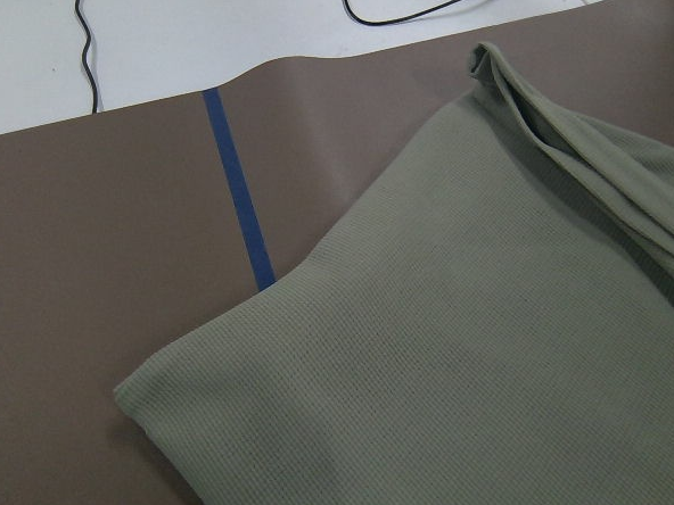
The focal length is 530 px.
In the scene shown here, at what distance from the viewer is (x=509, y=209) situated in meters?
0.30

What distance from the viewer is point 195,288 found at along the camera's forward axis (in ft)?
0.91

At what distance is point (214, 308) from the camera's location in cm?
27.1

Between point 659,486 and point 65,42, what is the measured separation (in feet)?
1.93

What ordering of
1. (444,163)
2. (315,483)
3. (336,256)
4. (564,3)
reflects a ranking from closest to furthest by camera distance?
(315,483) < (336,256) < (444,163) < (564,3)

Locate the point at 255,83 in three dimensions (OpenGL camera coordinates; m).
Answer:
(-0.053, 0.111, -0.347)

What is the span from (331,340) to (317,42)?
1.203 feet

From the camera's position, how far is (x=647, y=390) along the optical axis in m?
0.25

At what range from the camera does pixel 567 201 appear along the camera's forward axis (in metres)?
0.30

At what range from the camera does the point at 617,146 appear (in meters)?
0.33

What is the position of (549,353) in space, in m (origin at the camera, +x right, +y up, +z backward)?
(0.104, -0.049, -0.260)

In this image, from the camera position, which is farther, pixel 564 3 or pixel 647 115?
pixel 564 3

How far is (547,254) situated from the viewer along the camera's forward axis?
28.8 cm

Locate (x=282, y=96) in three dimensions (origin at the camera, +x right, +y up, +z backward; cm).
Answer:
(-3.5, 10.1, -34.2)

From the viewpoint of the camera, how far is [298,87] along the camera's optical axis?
346mm

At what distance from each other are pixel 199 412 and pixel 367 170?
6.47 inches

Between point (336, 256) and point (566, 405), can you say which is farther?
point (336, 256)

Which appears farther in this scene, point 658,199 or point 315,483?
point 658,199

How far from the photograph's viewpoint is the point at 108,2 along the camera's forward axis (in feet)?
1.80

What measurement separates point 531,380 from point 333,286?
10.7 cm

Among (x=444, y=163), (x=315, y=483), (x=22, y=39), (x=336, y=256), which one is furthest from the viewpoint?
(x=22, y=39)

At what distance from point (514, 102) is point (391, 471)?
225 millimetres

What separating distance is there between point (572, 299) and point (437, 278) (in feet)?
0.23
